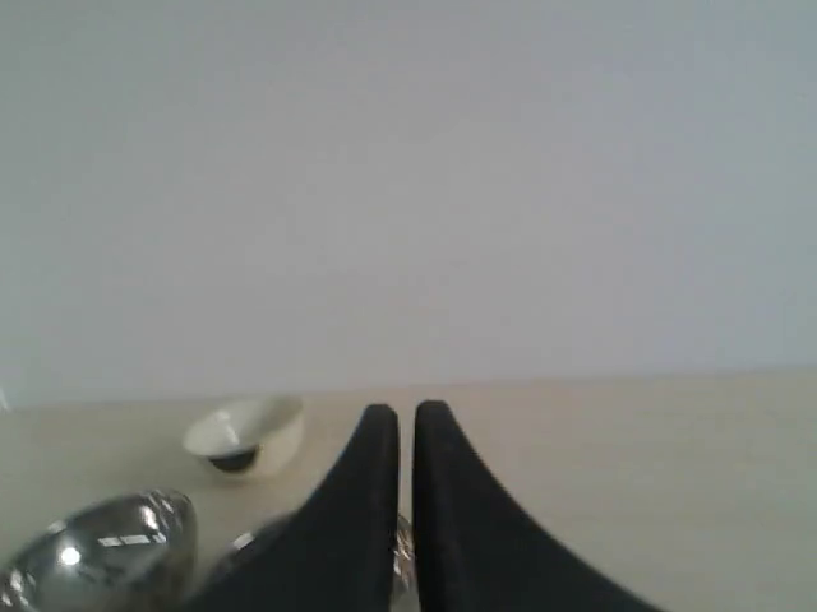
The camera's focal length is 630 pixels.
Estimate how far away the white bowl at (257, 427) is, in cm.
62.5
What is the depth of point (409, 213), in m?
0.673
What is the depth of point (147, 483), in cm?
67.0
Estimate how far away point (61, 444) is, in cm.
83.0
